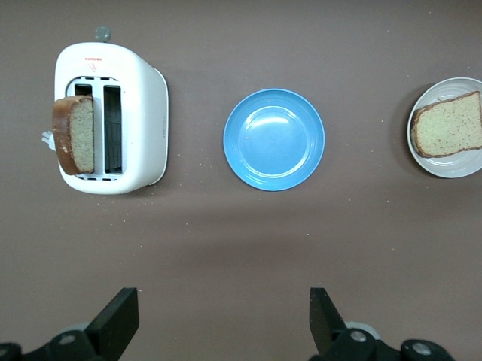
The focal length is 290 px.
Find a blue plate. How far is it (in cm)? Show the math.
Location: (274, 139)
Edge pixels: (223, 140), (324, 140)
Size in pixels = 324 - 223 = 101 px
Physical size ~ 19.9 cm
Distance from the camera = focal length * physical size / size in pixels = 290 * 19.9 / 101 = 57.1 cm
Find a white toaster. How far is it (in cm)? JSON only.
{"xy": [139, 120], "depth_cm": 43.1}
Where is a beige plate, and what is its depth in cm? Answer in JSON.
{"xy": [452, 166], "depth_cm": 60.0}
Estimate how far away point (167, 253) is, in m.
0.622
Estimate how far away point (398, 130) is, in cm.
59.9
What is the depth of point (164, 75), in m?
0.572
